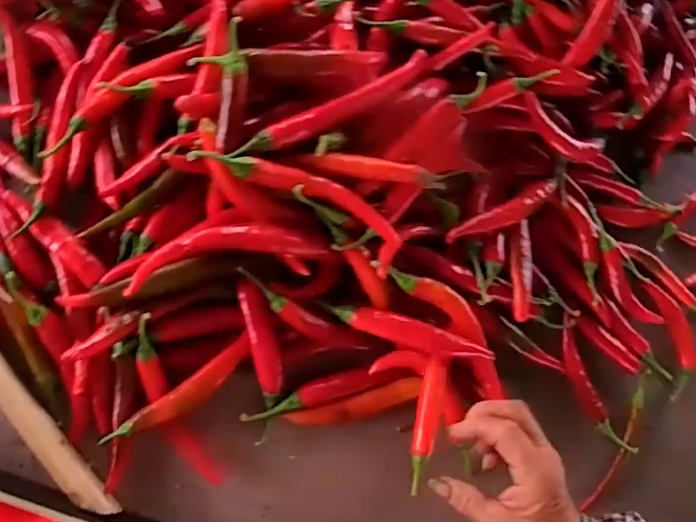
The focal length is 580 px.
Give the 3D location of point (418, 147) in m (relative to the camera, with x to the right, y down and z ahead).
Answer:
(0.055, -0.089, 0.444)

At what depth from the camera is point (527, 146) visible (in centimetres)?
53.0

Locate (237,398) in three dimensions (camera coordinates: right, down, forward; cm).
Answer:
(-8.8, 10.7, 43.9)

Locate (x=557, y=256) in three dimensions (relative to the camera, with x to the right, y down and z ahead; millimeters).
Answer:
(201, -8, 528)

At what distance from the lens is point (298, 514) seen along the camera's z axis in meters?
0.46

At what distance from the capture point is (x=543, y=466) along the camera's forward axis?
0.34m

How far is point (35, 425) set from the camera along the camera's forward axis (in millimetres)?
392

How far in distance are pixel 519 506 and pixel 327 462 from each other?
0.18 meters

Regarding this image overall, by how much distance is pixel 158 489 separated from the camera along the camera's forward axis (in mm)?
434

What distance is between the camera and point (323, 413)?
0.45 metres

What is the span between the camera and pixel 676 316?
560 mm

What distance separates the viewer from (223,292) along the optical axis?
441 millimetres

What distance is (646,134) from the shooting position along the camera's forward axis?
1.936ft

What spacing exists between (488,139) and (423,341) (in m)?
0.20
